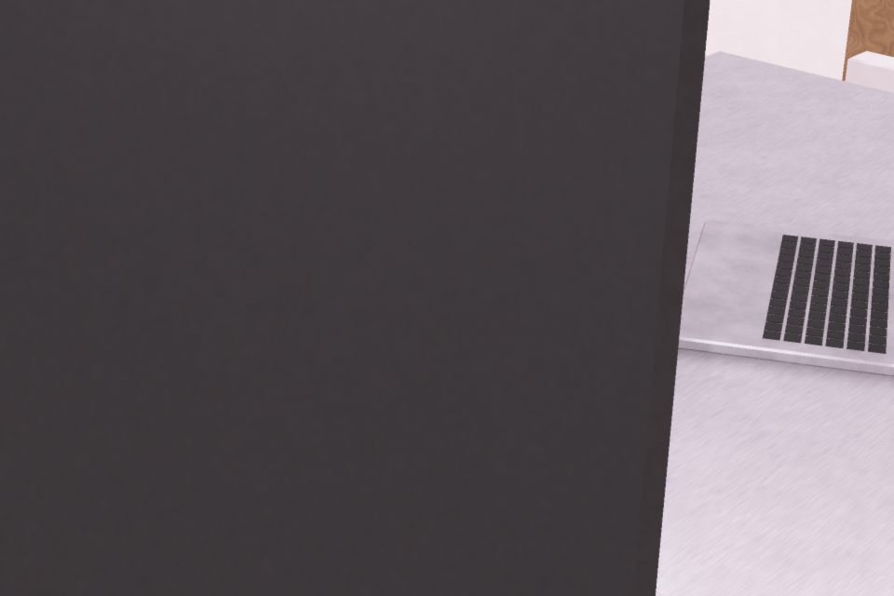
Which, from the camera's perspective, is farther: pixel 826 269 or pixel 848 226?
pixel 848 226

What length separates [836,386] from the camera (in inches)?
63.09

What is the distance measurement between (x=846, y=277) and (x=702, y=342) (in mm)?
223

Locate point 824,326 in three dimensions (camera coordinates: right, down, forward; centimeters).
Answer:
(35.2, 2.6, 168.9)

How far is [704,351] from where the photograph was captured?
5.436ft

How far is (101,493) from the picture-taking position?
111.3 cm

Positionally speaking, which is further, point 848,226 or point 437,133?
point 848,226

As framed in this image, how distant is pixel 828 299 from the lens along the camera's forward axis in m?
1.746

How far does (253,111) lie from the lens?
3.018 feet

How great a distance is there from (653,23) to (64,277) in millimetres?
460

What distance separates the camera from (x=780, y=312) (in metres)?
1.712

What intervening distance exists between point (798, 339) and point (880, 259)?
0.764 feet

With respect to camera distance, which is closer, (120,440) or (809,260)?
(120,440)

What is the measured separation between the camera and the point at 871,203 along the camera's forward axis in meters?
2.023

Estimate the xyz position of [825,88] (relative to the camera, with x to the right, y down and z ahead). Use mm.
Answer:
(505, -280, 2417)

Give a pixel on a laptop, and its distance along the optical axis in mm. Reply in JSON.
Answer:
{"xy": [791, 297], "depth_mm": 1745}

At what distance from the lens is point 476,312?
861 mm

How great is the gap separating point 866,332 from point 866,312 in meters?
0.045
